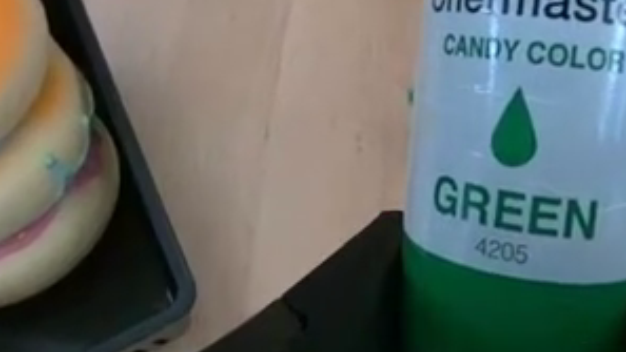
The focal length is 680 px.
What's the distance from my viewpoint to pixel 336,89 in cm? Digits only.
28.7

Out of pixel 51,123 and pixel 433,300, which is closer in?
pixel 433,300

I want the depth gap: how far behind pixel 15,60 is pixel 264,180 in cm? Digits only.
6.7

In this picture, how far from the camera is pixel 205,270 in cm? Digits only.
25.9

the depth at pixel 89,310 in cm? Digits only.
25.8

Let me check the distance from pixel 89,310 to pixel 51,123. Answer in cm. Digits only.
7.2

